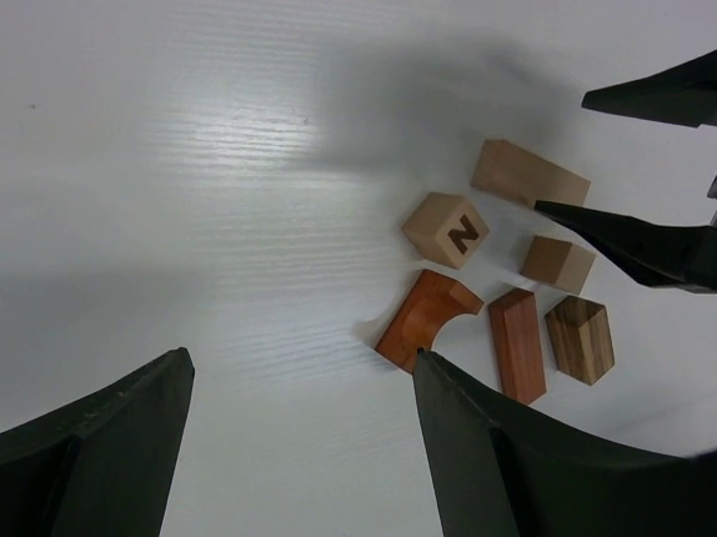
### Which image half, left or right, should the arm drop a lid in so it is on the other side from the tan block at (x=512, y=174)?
Left.

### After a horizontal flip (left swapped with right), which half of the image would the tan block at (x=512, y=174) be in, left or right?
Left.

